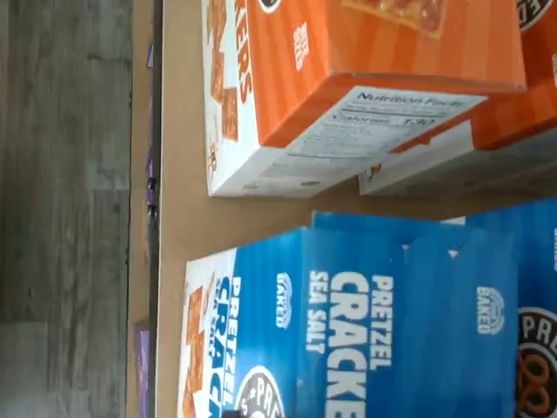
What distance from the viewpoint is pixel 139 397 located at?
841 millimetres

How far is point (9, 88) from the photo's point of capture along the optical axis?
1.027 meters

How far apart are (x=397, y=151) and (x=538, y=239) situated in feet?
0.240

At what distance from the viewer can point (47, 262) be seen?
3.276 feet

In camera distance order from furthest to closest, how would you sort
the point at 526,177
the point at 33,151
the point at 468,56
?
the point at 33,151 > the point at 526,177 > the point at 468,56

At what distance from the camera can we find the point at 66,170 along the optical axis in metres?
1.036

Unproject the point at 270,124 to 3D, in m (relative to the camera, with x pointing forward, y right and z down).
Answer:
(0.213, -0.006, -0.038)

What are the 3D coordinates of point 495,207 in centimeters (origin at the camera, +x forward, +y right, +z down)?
(41.1, 16.3, -0.8)

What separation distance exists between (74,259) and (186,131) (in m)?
0.753

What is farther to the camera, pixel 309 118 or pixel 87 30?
pixel 87 30

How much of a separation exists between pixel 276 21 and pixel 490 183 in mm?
218

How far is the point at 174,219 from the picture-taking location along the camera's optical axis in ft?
1.131

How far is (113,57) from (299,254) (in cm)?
108.1

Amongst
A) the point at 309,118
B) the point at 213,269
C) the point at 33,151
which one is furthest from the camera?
the point at 33,151

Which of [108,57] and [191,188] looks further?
[108,57]

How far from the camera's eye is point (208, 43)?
0.336 meters

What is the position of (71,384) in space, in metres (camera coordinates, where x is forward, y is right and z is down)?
(0.978, -0.396, 0.307)

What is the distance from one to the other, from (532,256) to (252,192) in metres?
0.180

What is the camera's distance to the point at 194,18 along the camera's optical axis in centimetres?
37.1

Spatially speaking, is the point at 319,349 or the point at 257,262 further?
the point at 257,262

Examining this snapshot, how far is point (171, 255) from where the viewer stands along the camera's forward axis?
34.1 centimetres

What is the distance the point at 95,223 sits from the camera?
1.037 meters

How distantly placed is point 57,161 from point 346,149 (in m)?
0.931
